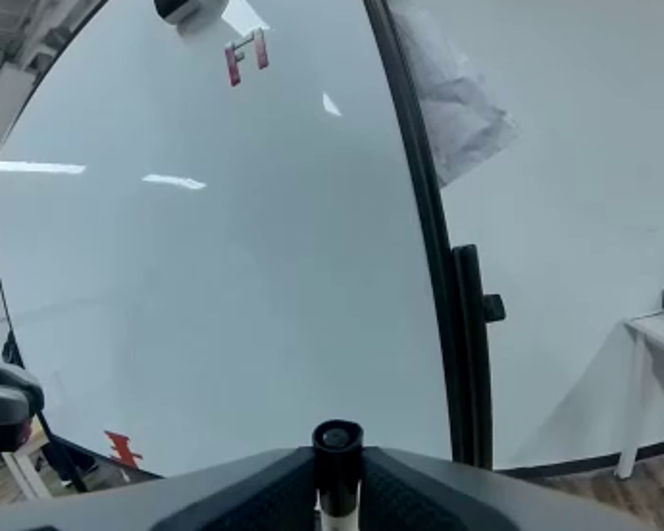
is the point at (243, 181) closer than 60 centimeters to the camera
Yes
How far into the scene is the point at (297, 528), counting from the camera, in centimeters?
7.6 centimeters
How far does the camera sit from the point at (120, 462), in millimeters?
477 millimeters
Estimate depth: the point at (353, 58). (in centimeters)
25.3 centimeters
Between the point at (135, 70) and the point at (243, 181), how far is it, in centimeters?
27.3 centimeters
